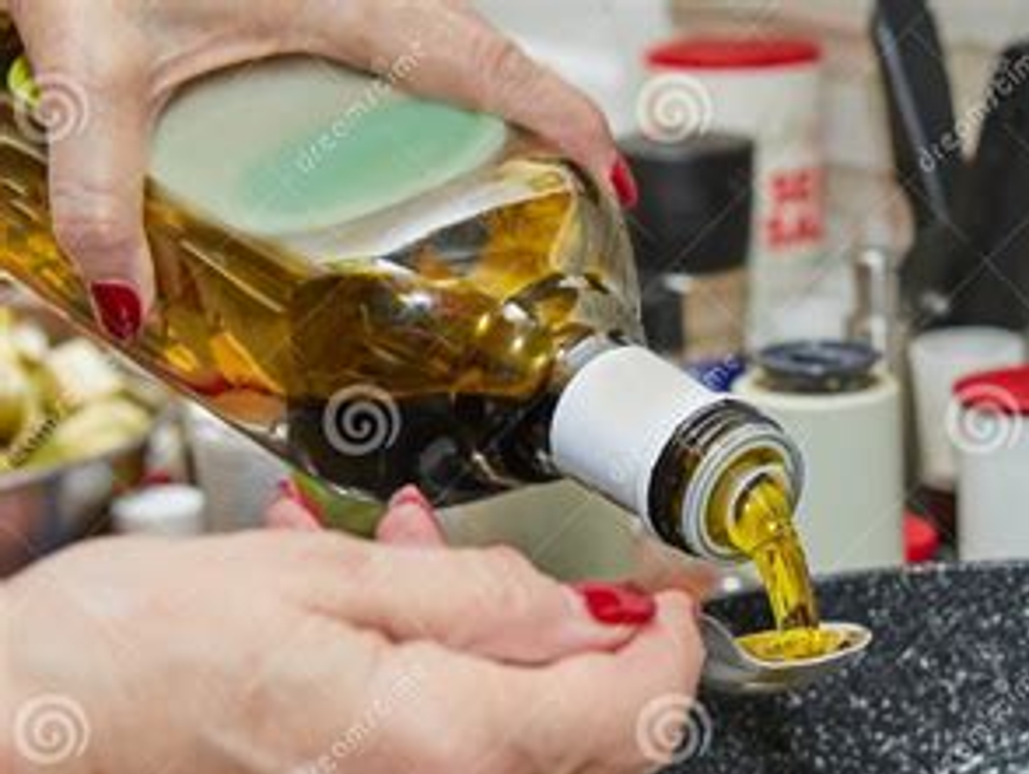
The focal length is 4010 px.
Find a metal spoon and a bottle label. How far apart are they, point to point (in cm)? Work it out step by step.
Metal spoon: at (771, 674), depth ≈ 92.5 cm
Bottle label: at (323, 155), depth ≈ 93.4 cm
Difference across the image ≈ 15.9 cm
Depth difference = 93.4 - 92.5 = 0.9 cm
Distance = √(difference across the image² + depth difference²) = √(15.9² + 0.9²) = 15.9 cm
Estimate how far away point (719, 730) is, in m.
1.07
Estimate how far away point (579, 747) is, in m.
0.83
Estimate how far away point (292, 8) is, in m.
0.99
